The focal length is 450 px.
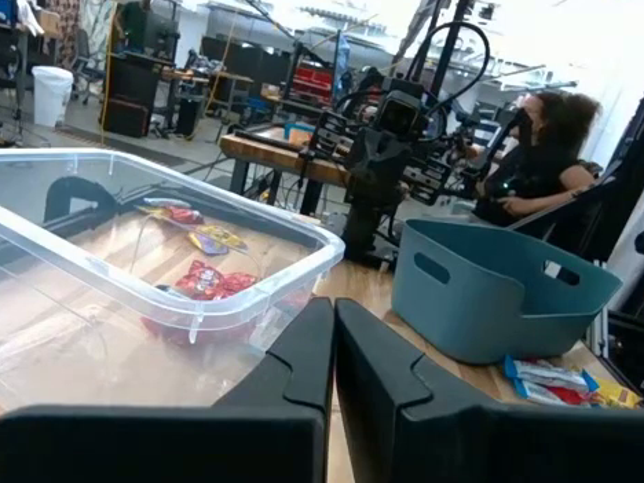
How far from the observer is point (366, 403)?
0.075 meters

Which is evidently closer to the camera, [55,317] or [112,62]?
[55,317]

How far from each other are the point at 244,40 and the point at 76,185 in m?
5.076

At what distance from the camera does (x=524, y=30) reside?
440.9 cm

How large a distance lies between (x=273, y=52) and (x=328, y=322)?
17.270ft

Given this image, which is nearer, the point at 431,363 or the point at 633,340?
the point at 431,363

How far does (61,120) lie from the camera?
4.818 meters

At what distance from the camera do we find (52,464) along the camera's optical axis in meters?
0.034

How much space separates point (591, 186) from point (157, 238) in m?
0.655

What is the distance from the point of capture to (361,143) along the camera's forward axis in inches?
22.76

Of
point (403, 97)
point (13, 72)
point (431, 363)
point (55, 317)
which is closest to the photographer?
point (431, 363)

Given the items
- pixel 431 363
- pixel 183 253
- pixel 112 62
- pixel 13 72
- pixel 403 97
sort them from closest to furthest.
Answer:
pixel 431 363 < pixel 183 253 < pixel 403 97 < pixel 13 72 < pixel 112 62

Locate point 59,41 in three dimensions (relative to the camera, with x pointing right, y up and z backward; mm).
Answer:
(-2887, 2197, -4705)

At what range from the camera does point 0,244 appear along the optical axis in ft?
0.786

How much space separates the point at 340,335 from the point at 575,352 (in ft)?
2.204

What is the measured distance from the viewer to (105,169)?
1.301 ft

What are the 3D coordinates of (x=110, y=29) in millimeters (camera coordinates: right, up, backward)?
(-2320, 2325, -4731)

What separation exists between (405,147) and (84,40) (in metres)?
5.453

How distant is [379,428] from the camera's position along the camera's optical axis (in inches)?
2.72

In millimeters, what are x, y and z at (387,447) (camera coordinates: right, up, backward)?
(9, -30, -66)

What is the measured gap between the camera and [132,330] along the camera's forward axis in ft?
0.717

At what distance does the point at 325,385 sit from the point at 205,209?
334 mm

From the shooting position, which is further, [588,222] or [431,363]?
[588,222]
